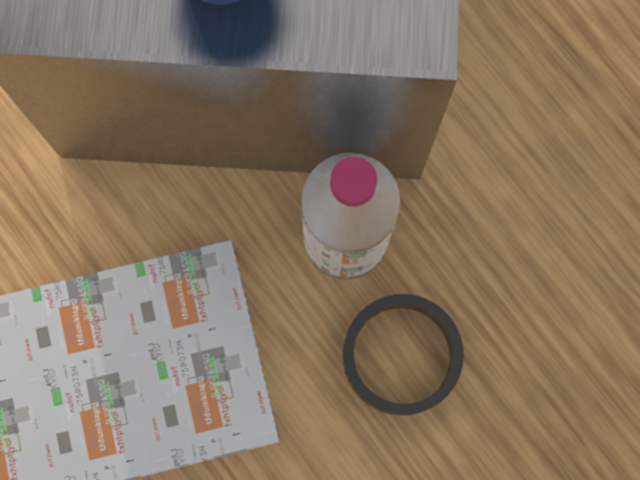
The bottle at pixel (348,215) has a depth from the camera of 0.707 m.
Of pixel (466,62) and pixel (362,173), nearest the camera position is pixel (362,173).
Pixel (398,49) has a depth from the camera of 0.652 m.
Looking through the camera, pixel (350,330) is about 0.826 m away.
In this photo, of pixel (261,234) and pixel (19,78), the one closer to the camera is pixel (19,78).
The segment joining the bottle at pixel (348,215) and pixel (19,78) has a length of 0.230 m.
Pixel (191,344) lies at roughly 0.833 m from the camera.
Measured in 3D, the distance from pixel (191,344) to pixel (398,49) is 0.305 m.
